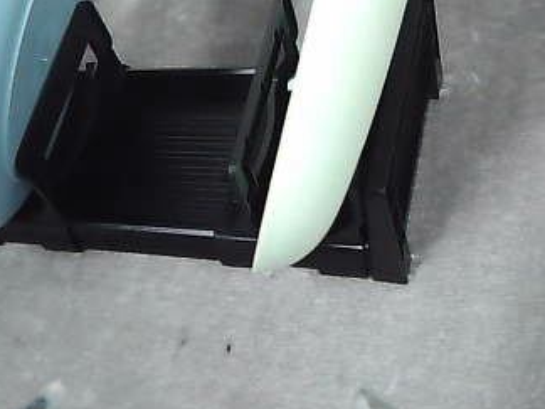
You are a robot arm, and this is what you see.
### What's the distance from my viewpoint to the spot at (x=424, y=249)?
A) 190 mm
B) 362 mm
B)

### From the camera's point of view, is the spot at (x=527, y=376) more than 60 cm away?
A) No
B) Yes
A)

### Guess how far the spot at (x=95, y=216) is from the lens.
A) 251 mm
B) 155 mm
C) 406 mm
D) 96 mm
C)

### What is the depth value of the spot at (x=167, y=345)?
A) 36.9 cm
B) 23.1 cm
A)

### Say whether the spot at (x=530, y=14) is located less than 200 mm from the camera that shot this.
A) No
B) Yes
A)

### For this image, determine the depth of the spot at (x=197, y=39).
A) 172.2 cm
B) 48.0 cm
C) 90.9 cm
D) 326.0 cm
B)

